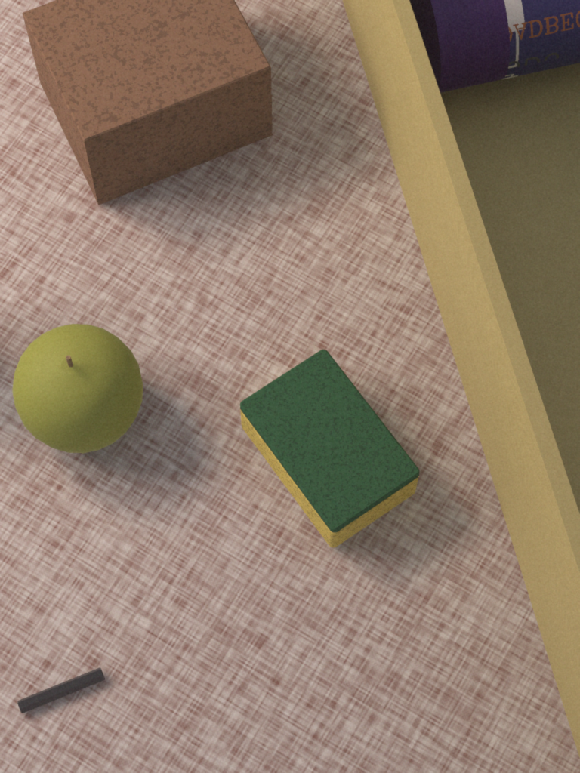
What's the actual width across the sponge near (328, 448)? In mm, please. Return JSON.
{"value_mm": 61}
How big is the sponge near (328, 448) along its longest side? In mm, please. Return JSON.
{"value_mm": 90}
please estimate depth for the box near (149, 85)
In mm, please. Return JSON.
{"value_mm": 883}
From this vantage point, how far off is the driver bit near (60, 690)? In mm, please. Return JSON.
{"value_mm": 825}
